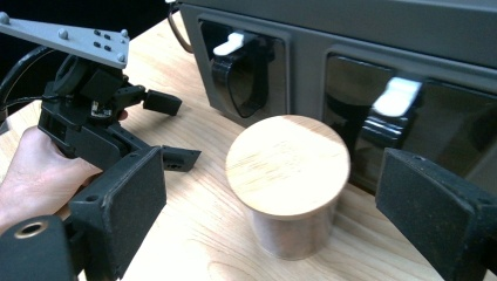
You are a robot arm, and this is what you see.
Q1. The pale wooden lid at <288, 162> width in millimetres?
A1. about 65 mm

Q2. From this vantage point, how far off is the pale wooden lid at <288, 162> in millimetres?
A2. about 140 mm

